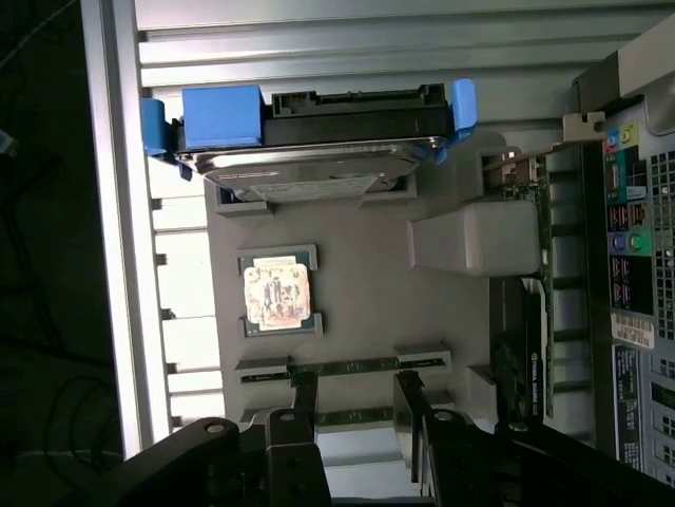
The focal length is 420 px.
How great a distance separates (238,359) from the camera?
28.8 cm

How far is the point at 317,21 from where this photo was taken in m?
0.292

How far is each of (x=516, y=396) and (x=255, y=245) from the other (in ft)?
0.621

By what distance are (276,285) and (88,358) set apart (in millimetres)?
1058

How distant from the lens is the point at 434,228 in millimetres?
222

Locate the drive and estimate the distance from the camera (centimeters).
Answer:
(317, 170), 16.8 centimeters

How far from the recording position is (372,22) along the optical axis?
0.962 ft

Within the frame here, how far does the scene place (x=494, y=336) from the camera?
0.267 meters

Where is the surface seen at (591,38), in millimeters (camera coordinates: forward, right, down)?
(295, 183, -158)

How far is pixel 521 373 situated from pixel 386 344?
0.089m

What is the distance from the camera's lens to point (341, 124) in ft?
0.472

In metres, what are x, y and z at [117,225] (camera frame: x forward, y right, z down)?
(0.290, -0.154, -0.023)

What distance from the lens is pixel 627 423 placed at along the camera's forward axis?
0.290 meters

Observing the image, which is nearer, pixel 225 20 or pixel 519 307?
pixel 519 307

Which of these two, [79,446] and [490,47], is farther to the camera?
[79,446]

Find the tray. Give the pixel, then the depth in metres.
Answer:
(359, 265), 0.287 metres

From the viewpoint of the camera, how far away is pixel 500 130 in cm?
29.9

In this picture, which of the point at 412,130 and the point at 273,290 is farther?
the point at 273,290

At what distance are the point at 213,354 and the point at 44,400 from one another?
3.648 feet
